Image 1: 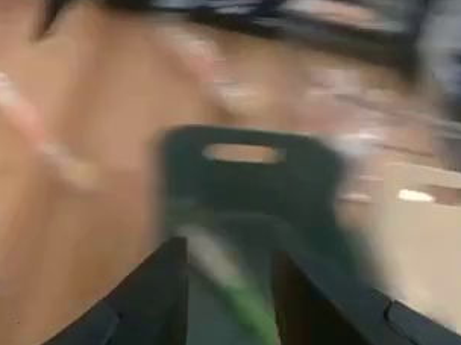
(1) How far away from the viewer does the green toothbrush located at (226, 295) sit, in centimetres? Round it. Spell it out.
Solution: thirty-three centimetres
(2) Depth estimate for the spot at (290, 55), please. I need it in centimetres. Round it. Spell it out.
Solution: sixty-three centimetres
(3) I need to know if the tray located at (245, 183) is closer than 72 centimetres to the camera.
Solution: yes
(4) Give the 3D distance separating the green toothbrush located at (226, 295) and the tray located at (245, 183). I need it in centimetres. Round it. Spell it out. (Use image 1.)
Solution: eight centimetres
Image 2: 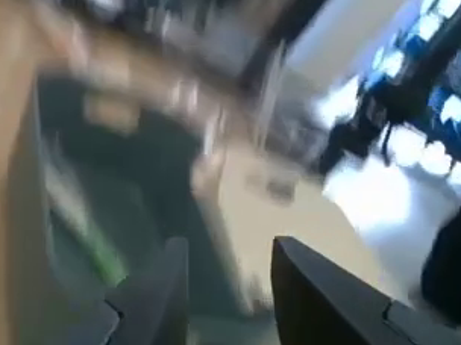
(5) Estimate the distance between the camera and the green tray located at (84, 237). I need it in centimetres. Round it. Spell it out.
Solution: thirty-three centimetres
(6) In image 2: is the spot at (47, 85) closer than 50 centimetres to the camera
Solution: yes
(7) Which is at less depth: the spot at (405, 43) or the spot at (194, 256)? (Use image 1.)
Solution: the spot at (194, 256)
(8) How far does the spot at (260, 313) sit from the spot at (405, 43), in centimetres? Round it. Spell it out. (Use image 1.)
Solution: forty-six centimetres
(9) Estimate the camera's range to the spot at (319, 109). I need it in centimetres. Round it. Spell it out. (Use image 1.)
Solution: fifty-five centimetres
